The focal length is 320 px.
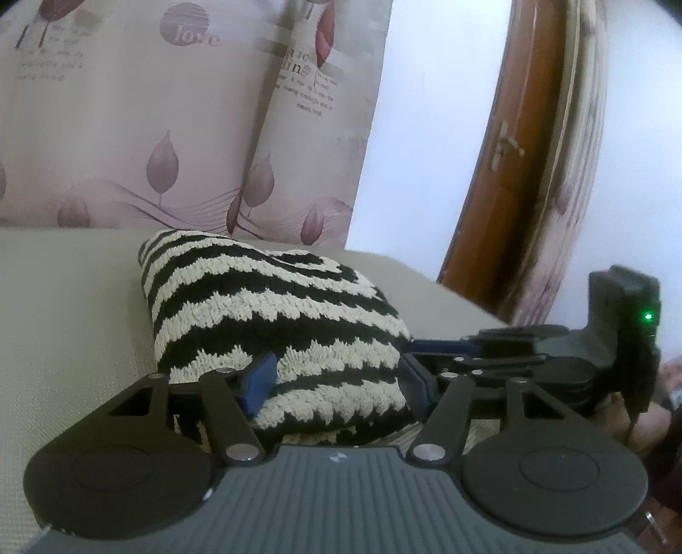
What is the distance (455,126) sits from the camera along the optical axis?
735mm

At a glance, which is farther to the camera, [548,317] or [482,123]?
[548,317]

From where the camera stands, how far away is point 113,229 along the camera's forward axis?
38.5cm

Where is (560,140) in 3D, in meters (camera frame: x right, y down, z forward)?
(0.889, -0.564, 0.964)

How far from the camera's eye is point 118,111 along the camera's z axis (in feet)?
1.051

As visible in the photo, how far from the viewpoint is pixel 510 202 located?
105.0 centimetres

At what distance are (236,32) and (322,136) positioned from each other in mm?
239

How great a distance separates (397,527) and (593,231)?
167.5cm

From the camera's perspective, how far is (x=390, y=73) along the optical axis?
0.562 metres

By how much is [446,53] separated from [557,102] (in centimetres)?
85.4

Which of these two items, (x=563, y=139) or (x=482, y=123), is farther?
(x=563, y=139)

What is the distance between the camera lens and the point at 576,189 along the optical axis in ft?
3.443

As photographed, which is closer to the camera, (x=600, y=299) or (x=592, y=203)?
(x=600, y=299)

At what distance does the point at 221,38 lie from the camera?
1.171ft

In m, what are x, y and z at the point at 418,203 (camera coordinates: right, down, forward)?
(0.198, -0.195, 0.771)

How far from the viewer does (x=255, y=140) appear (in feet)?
1.556

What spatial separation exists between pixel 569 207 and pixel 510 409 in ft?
4.583

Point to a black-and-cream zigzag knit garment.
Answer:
[273, 307]
